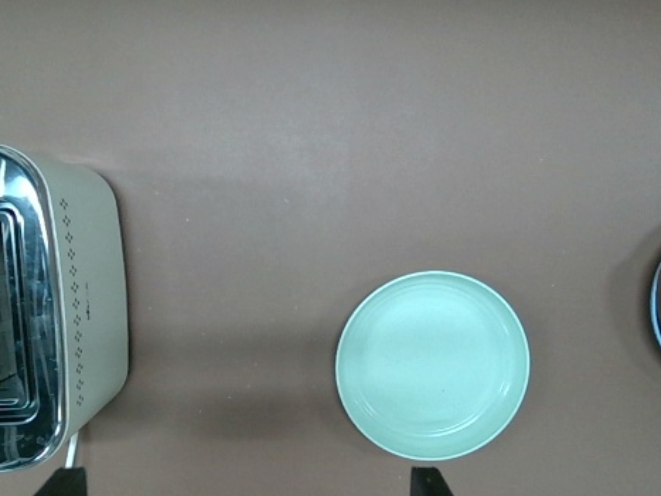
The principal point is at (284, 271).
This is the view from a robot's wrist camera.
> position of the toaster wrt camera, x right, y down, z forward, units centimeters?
(-19.4, -3.1, 40.0)
